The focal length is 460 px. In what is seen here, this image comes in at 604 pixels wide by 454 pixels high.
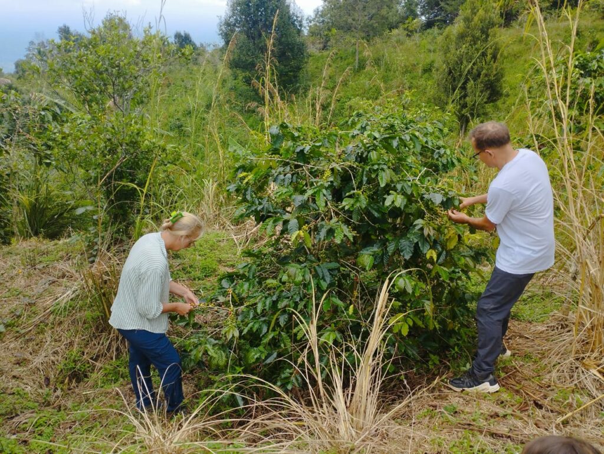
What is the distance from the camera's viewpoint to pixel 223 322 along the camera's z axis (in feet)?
10.6

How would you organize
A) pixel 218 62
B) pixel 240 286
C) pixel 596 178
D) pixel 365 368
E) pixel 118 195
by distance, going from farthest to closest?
pixel 218 62
pixel 118 195
pixel 596 178
pixel 240 286
pixel 365 368

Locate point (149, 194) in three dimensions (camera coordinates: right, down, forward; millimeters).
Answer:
(-1577, -333, 4773)

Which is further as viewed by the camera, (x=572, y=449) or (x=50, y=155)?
(x=50, y=155)

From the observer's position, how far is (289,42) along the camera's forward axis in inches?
476

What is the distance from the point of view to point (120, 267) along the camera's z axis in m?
4.08

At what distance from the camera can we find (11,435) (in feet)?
9.53

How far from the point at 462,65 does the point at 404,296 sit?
24.1 ft

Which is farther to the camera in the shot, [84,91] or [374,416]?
[84,91]

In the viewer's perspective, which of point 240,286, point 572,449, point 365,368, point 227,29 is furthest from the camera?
point 227,29

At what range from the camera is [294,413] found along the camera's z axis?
9.18ft

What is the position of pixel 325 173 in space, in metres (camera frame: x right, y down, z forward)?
(0.14, -0.31, 2.70)

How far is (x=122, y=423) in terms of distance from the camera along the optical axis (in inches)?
117

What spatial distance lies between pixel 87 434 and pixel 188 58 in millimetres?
3933

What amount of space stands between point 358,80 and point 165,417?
44.4ft

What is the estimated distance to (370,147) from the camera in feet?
8.96

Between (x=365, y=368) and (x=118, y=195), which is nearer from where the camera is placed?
(x=365, y=368)

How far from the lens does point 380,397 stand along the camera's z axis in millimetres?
3006

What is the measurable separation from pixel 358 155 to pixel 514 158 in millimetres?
890

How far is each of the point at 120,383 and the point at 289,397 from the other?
1428 millimetres

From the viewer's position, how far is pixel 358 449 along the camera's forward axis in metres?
2.21

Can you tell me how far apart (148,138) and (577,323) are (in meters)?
3.75

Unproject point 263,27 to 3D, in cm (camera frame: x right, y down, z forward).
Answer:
(-104, -536, 1240)
